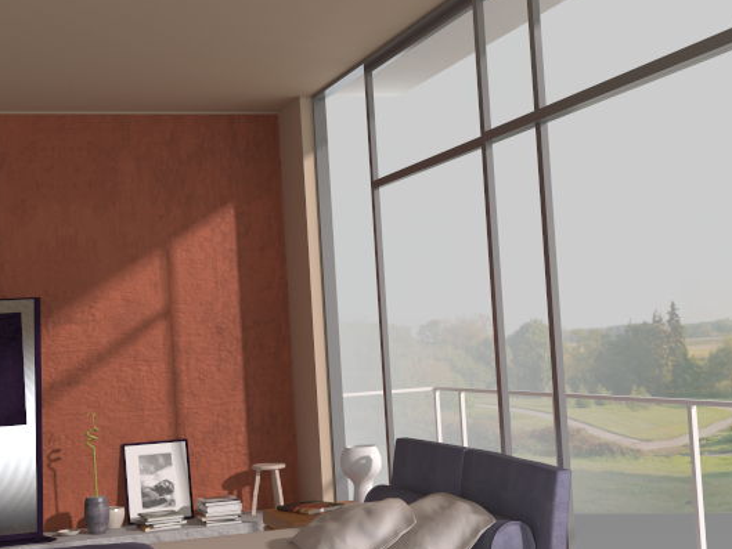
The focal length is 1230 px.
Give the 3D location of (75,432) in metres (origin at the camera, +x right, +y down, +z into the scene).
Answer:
(-2.00, 1.09, 8.41)

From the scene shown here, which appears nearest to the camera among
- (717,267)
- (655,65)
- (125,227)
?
(655,65)

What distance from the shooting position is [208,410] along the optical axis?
28.6 feet

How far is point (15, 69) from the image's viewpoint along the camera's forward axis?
23.6 ft

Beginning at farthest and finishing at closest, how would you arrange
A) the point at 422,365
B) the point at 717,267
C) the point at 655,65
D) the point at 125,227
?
the point at 422,365
the point at 717,267
the point at 125,227
the point at 655,65

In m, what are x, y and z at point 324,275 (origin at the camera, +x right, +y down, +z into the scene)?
(-0.29, 0.01, 8.44)

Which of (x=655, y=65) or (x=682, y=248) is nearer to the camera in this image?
(x=655, y=65)

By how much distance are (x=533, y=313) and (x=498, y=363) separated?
63.6ft

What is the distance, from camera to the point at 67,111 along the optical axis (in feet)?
28.0

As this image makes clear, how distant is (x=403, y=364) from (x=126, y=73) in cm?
1892

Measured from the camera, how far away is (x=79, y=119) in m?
8.56

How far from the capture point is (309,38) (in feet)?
22.6

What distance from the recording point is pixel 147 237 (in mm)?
8664

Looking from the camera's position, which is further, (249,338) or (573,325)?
(573,325)

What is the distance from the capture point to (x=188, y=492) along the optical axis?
8.56 m

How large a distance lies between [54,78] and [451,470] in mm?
3715

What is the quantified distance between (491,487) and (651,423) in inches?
787

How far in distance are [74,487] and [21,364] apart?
1.02 metres

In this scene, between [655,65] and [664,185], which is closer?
[655,65]

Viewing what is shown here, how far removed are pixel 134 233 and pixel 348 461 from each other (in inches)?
122

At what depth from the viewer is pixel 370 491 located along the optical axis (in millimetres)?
5888

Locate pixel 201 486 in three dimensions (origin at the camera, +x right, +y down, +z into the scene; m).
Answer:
(-1.17, 1.50, 8.67)

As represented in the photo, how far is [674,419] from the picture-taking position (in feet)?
78.9
